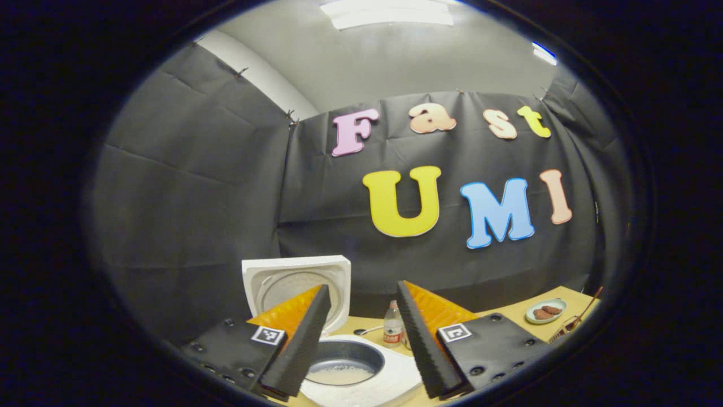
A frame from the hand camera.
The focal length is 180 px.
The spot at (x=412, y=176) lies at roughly 801 mm from the camera.
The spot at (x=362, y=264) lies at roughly 785 mm from the camera.
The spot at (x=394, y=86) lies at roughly 2069 mm from the camera.
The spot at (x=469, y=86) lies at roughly 1656 mm from the camera.
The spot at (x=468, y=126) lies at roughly 768 mm from the camera.
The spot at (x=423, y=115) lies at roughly 874 mm from the camera.
